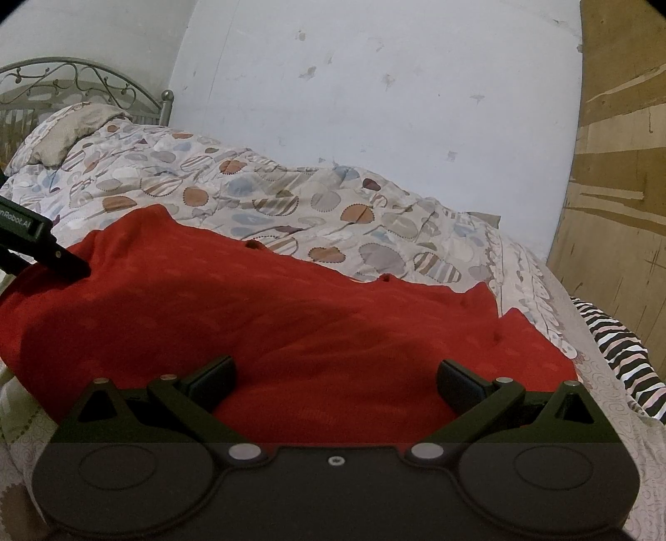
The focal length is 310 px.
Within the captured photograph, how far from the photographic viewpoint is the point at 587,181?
0.949m

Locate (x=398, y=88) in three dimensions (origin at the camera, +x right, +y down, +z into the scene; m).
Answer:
(0.288, -0.936, 1.230)

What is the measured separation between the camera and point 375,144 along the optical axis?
1346 millimetres

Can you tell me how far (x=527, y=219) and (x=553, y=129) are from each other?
0.488 metres

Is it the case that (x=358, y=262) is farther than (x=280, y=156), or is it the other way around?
(x=280, y=156)

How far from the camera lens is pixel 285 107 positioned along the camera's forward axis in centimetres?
138.4

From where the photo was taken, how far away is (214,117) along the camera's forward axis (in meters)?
1.484

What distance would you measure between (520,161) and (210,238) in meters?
1.425

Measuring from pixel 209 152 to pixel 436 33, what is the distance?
1272 mm

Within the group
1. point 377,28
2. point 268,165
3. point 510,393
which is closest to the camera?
point 510,393

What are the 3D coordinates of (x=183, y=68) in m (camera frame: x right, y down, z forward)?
(-0.968, -1.377, 1.422)

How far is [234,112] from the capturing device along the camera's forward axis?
4.762 feet

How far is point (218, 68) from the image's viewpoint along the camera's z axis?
4.535ft

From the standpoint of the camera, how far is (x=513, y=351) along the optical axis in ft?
0.614

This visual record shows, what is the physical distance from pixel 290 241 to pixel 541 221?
1.352m

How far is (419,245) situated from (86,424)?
1.642 ft

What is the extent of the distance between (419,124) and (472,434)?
4.844 feet

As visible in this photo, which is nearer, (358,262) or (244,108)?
(358,262)

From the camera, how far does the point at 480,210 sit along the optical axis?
130.7 cm

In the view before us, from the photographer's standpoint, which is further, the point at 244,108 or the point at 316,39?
the point at 244,108

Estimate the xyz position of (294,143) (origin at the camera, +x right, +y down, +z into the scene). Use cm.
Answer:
(-21.4, -72.0, 143.5)

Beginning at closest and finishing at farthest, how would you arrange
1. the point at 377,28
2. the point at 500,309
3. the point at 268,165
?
the point at 500,309
the point at 268,165
the point at 377,28

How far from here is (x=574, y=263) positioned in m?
0.995
